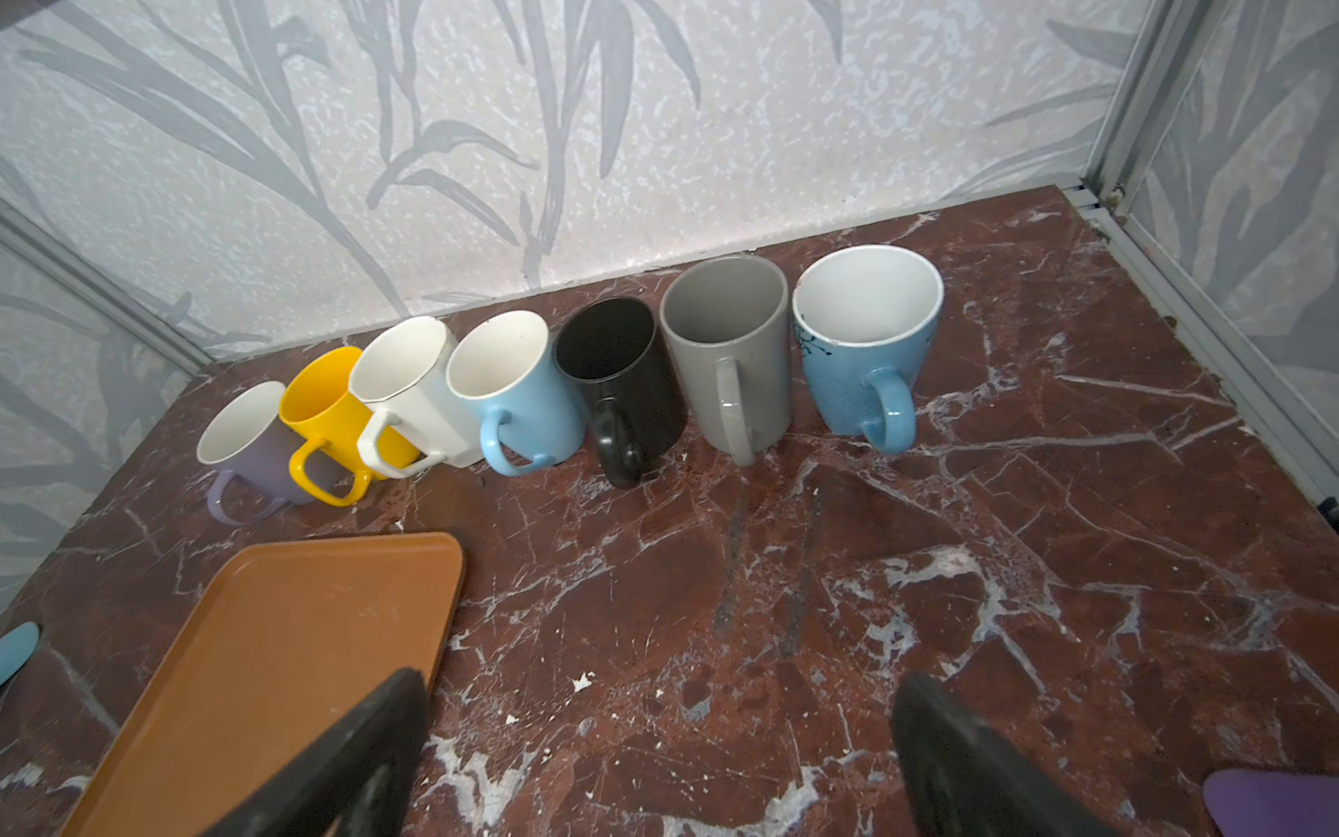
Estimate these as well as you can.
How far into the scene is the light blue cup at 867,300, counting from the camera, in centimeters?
about 31.2 centimeters
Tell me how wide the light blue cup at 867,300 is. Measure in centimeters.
about 7.3 centimeters
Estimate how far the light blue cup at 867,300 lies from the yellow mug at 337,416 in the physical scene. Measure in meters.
about 0.414 meters
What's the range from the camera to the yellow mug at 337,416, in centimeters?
about 38.7 centimeters
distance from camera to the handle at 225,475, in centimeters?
about 41.2 centimeters
